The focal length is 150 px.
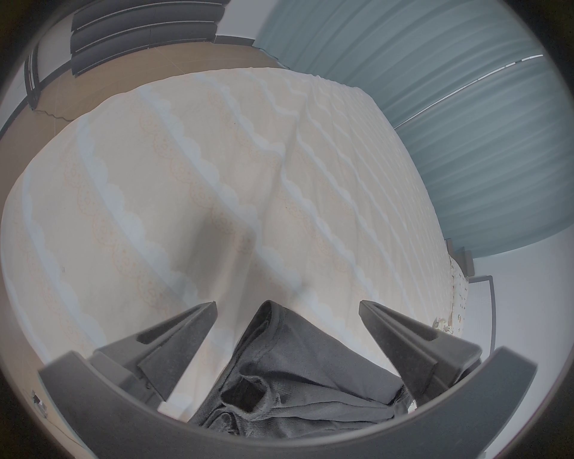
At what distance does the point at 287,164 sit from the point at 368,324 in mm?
176

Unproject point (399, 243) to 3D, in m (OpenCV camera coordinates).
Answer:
(0.251, 0.031, 0.299)

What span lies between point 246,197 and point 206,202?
3.6 cm

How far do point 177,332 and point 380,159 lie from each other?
1.683ft

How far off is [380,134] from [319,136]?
446 mm

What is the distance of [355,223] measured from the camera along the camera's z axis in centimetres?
21.9

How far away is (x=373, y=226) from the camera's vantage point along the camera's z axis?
0.25m

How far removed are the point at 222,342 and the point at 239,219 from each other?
0.331ft

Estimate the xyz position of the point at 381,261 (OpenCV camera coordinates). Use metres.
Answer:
(0.160, 0.054, 0.237)

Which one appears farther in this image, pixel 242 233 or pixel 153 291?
pixel 242 233

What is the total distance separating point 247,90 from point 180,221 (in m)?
0.20

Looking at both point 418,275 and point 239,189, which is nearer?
point 239,189

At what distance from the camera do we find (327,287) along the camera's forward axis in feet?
0.54

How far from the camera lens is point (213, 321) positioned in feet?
0.29

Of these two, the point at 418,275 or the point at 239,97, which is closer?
the point at 239,97

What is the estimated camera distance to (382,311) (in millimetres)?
71

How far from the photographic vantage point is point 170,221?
3.97 inches

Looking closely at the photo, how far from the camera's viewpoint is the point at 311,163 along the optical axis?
20.6 cm

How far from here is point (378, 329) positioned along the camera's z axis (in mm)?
68

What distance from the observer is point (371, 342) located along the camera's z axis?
0.18 metres

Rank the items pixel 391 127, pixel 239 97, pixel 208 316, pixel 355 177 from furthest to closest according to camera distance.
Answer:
pixel 391 127
pixel 355 177
pixel 239 97
pixel 208 316

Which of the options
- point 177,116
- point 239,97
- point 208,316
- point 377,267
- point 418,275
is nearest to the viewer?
point 208,316

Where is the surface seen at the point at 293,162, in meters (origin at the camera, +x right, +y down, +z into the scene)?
(0.008, -0.084, 0.186)
